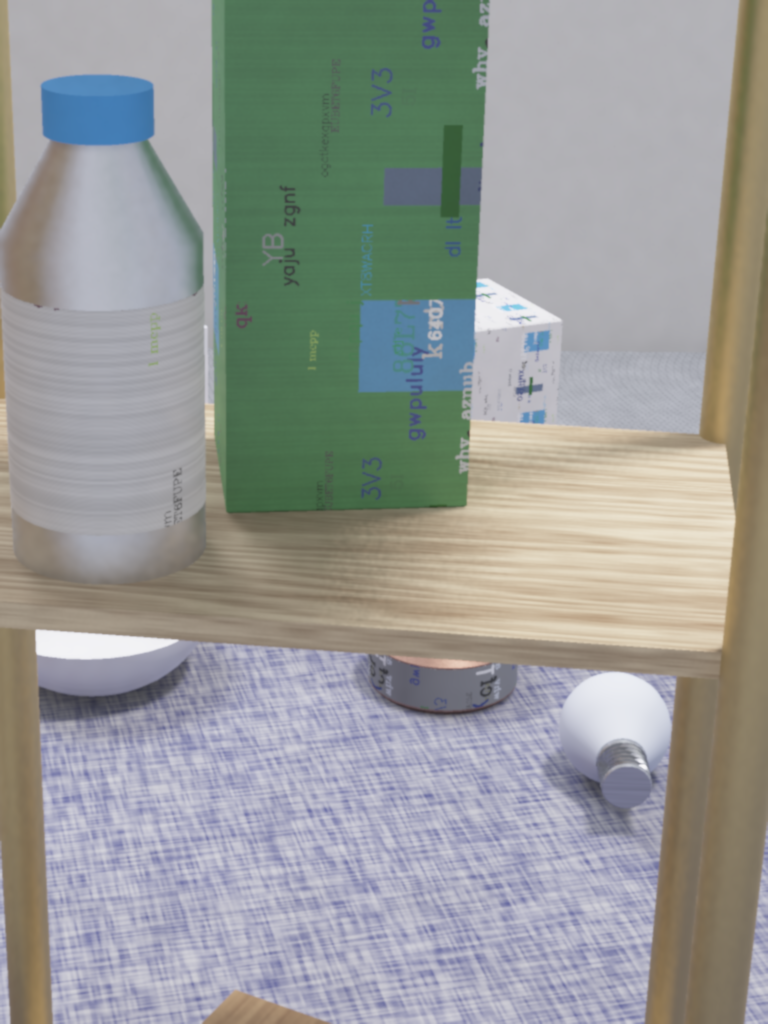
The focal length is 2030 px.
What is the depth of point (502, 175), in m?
4.322
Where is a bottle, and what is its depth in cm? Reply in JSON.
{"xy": [103, 346], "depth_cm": 54.2}
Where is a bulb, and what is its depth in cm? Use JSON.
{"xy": [616, 735], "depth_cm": 101.9}
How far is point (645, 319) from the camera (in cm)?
446.3
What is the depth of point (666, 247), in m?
4.402
